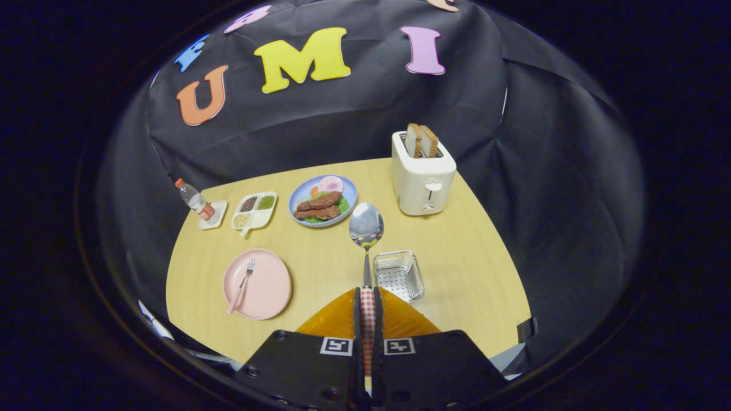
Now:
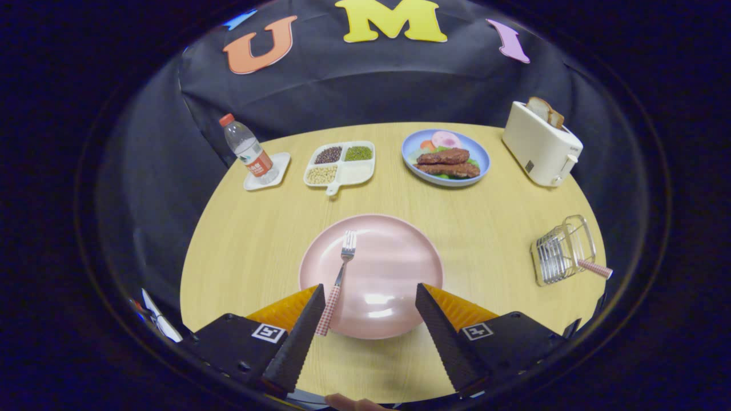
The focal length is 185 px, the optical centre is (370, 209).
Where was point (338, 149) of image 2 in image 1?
[254, 199]
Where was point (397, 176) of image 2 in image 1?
[286, 220]
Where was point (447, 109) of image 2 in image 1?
[354, 146]
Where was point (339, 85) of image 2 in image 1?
[261, 138]
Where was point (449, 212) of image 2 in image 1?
[311, 247]
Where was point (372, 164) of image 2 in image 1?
[270, 212]
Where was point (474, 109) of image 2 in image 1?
[382, 141]
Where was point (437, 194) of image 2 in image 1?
[308, 233]
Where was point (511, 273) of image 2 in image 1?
hidden
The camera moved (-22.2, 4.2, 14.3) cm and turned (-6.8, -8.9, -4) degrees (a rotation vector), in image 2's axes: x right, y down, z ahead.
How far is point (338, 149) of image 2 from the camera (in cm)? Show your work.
In image 1: (254, 199)
Lens distortion: too large to triangulate
Depth by eye ≈ 43.7 cm
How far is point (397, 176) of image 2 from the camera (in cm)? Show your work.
In image 1: (286, 220)
Lens distortion: too large to triangulate
Depth by eye ≈ 37.7 cm
